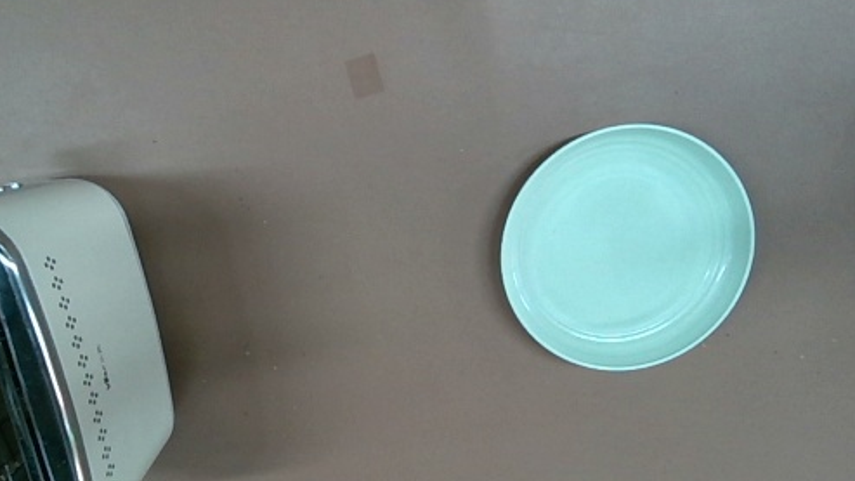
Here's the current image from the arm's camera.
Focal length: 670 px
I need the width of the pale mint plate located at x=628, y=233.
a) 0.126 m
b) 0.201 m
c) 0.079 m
b
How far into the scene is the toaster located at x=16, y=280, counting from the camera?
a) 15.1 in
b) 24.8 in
a
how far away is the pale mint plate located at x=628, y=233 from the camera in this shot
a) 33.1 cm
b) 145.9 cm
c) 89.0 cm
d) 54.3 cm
d
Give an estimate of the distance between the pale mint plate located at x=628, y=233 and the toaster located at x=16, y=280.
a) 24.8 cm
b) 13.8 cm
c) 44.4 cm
c
